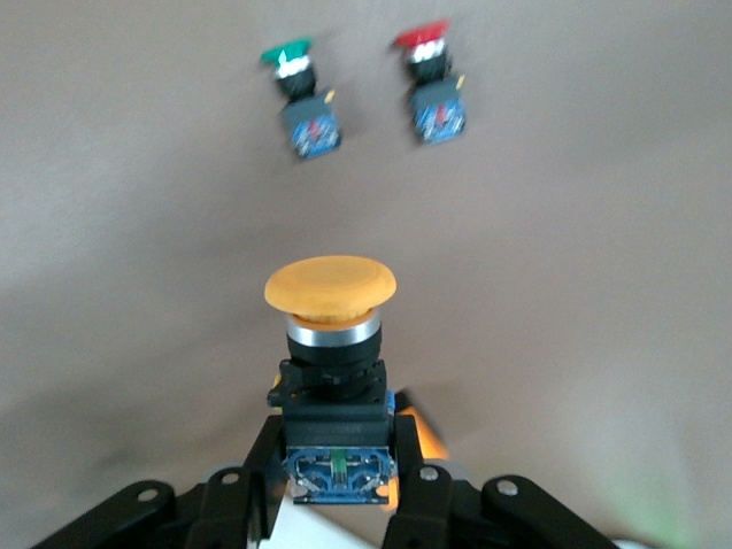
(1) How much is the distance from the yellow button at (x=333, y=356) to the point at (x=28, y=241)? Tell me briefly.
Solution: roughly 388 millimeters
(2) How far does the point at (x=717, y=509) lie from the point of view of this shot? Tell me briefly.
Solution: Roughly 561 millimeters from the viewpoint.
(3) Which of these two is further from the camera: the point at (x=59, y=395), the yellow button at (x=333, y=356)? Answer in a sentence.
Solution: The point at (x=59, y=395) is further away.
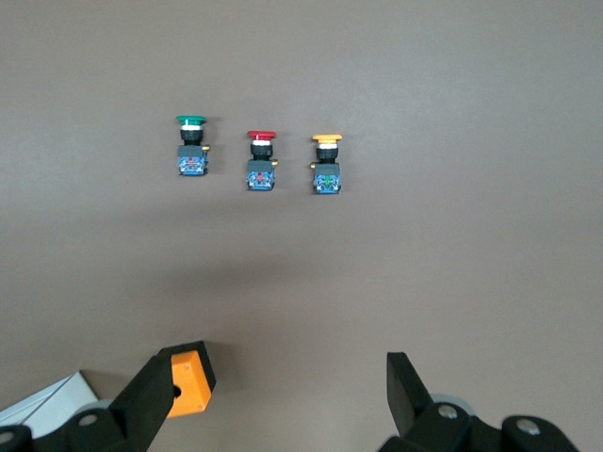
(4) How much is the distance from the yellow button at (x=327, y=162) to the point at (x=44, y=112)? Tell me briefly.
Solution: roughly 400 millimeters
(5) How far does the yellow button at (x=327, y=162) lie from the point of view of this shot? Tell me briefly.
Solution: Roughly 482 millimeters from the viewpoint.
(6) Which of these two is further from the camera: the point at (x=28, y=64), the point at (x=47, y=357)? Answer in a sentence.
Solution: The point at (x=47, y=357) is further away.
